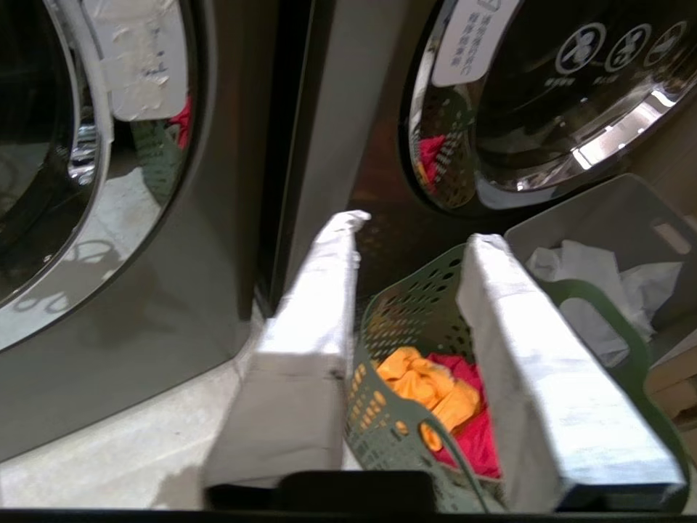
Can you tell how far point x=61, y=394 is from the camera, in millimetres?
approximately 562 mm
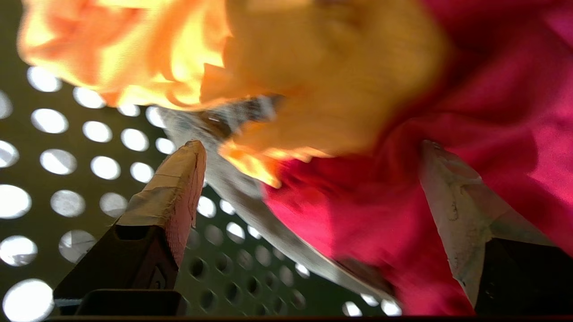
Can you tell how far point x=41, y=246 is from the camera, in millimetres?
approximately 151 mm
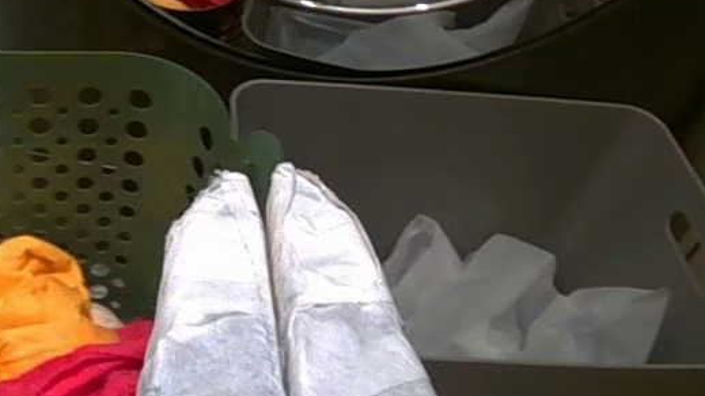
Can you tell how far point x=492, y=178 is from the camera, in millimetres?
approximately 795 mm
